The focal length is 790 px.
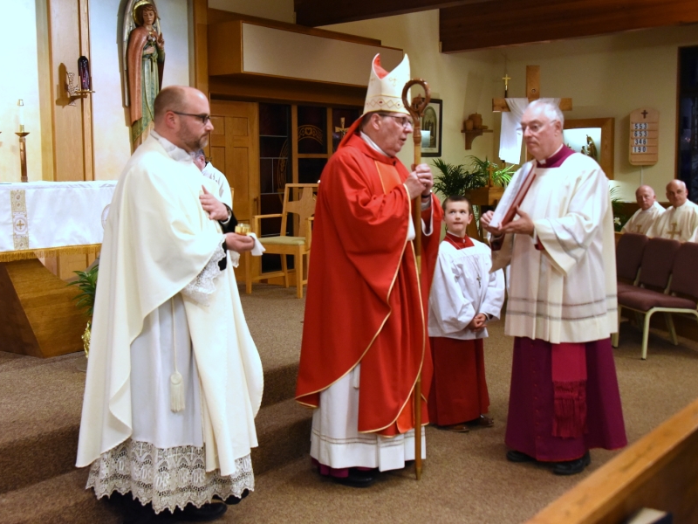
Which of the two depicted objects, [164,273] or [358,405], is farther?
[358,405]

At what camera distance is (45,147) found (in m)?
6.39

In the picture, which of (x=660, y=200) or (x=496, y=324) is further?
(x=660, y=200)

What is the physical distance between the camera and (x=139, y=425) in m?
2.91

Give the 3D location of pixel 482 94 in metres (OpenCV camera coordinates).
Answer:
(1.98, -2.47, 11.62)

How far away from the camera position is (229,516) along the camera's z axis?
3360mm

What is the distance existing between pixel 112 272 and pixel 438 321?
203 centimetres

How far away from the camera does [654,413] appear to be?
15.9ft

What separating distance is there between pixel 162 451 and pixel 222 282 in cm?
65

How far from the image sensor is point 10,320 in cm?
443

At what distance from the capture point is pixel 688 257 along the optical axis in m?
6.38

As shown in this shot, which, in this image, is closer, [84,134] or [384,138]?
[384,138]

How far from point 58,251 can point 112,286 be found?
1.66 meters

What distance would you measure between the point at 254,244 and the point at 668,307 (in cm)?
430

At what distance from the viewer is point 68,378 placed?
4.04 metres

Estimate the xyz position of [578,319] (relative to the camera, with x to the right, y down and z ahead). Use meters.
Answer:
(1.08, 0.27, 3.70)

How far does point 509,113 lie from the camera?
1054 centimetres

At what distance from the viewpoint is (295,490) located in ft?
12.1

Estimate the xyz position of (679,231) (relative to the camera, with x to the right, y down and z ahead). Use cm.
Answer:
(328, -30, 780)

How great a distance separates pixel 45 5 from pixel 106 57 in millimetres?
642

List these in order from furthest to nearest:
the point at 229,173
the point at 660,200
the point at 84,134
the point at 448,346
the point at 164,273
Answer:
1. the point at 660,200
2. the point at 229,173
3. the point at 84,134
4. the point at 448,346
5. the point at 164,273

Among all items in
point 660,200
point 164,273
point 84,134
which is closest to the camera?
point 164,273

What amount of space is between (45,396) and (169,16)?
4535mm
